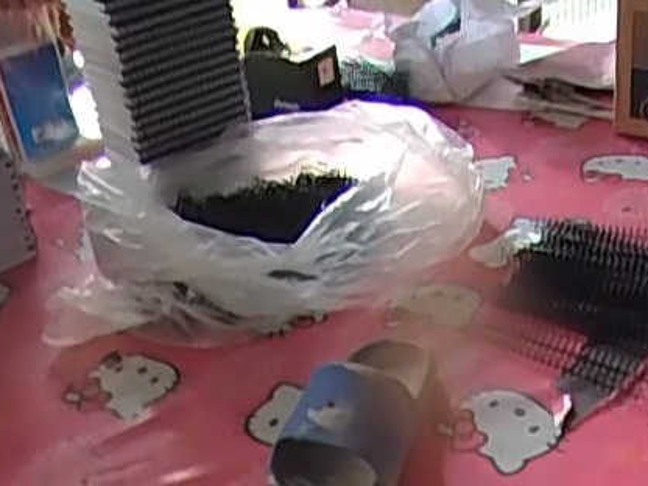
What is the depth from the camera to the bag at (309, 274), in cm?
86.6
